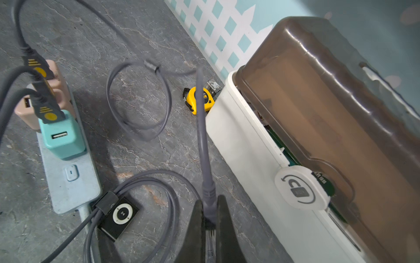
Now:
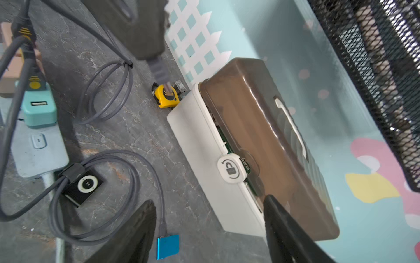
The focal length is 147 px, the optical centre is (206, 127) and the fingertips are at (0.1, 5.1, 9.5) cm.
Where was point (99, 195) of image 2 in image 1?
[137, 225]
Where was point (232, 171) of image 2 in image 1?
[301, 193]
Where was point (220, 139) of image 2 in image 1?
[274, 145]
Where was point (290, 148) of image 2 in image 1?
out of view
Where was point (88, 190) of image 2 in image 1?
[123, 221]
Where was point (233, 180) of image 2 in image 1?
[306, 205]
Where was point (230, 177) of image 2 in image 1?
[300, 201]
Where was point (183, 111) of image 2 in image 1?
[220, 114]
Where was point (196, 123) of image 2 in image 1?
[238, 126]
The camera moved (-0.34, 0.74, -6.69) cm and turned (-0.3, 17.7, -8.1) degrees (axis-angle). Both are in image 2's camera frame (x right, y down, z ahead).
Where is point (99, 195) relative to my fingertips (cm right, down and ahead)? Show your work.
In image 1: (137, 225)
Lens distortion: small
With the camera's turn undone = (137, 225) rotated by (0.3, -17.7, 8.1) degrees = (52, 232)
Shift in x = 52 - 99 = -47 px
Pixels from centre = 52 - 206 = -154 px
Depth = (focal length * move right - pixels from centre * move ahead) / shift = (147 * (-0.34) - (-154) * (-6.69)) / (-47) = (-49.98 - 1030.26) / (-47) = -1080.24 / (-47) = 23.0 cm
Right of the camera: about -16.7 cm
Down from the camera: about 9.9 cm
From the fingertips = (right, down, depth) - fingertips = (-16.7, 9.9, 23.0) - (0.1, 5.1, 9.5) = (-16.8, 4.8, 13.5) cm
Is that point where the fingertips would close? no
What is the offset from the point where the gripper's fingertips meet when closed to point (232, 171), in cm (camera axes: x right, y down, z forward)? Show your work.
In image 1: (301, 193)
Lens distortion: small
With the camera's turn undone = (301, 193) rotated by (0.3, -17.7, 8.1) degrees = (237, 192)
Shift in y = 192 - 171 = 21 px
Pixels from centre = 192 - 127 = 65 px
Depth = (focal length * move down - pixels from centre * move ahead) / shift = (147 * 0.74 - 65 * (-6.69)) / 21 = (108.78 - (-434.85)) / 21 = 543.63 / 21 = 25.9 cm
Right of the camera: about 4.5 cm
Down from the camera: about 7.3 cm
From the fingertips = (right, down, depth) - fingertips = (4.5, 7.3, 25.9) - (0.1, 5.1, 9.5) = (4.4, 2.2, 16.4) cm
Is that point where the fingertips would close? no
